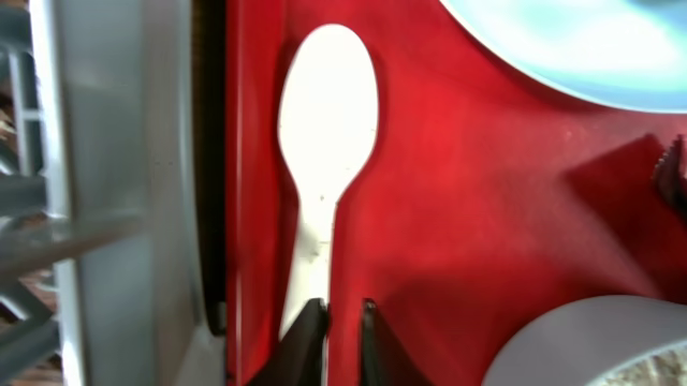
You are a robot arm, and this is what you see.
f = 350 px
If the photo were rotated 360 degrees, which side would the grey rack at (x=117, y=193) end up on, right or left? left
Suppose the left side of the image were blacked out. Would the part of the red tray at (x=451, y=193) be hidden? no
